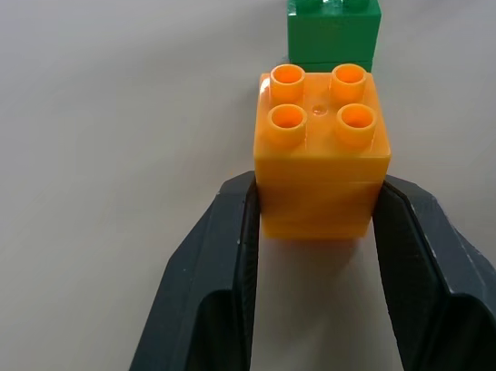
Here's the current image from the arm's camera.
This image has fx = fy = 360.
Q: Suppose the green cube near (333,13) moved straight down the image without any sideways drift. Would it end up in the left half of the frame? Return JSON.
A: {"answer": "no"}
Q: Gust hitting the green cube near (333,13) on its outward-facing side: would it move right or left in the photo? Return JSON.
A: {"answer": "left"}
